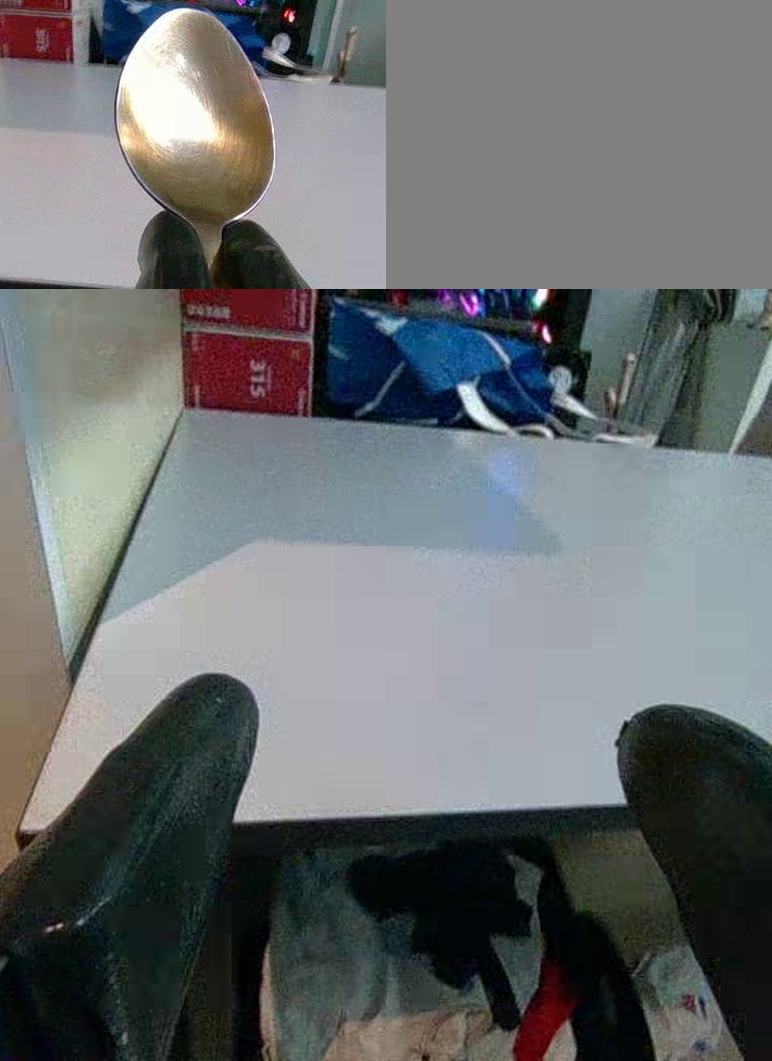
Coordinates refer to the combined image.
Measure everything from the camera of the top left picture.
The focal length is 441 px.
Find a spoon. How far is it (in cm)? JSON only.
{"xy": [196, 110], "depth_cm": 12.1}
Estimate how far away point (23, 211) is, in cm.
31.6
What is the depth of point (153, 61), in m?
0.116
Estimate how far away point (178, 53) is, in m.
0.120
